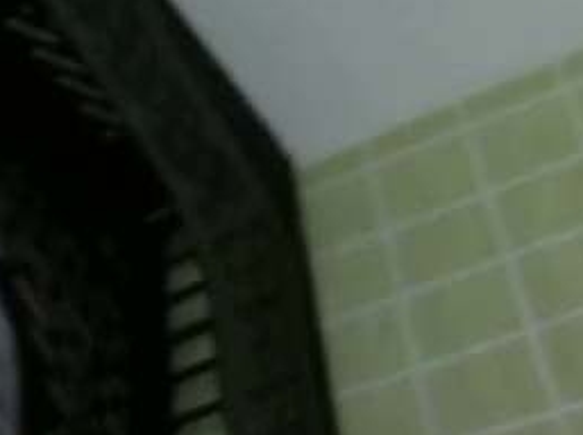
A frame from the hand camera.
Input: Q: distance between the holder at x=100, y=182 and the surface at x=293, y=173? A rough figure will do.
Output: approximately 3 inches
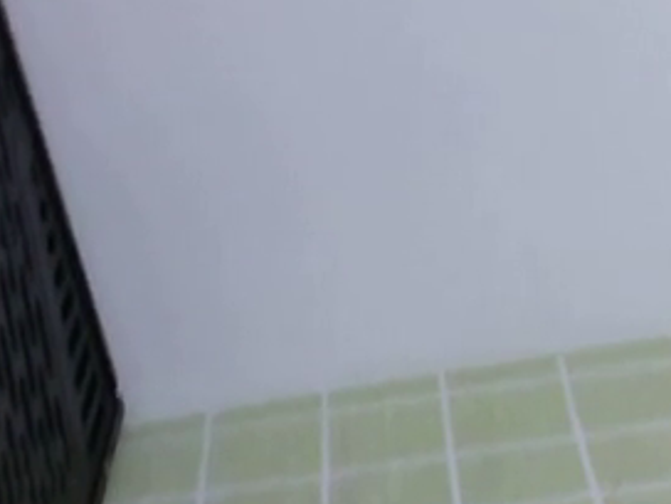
Input: Q: distance between the surface at x=551, y=285 and the surface at x=435, y=38? A rough figure will do.
Output: approximately 4 inches
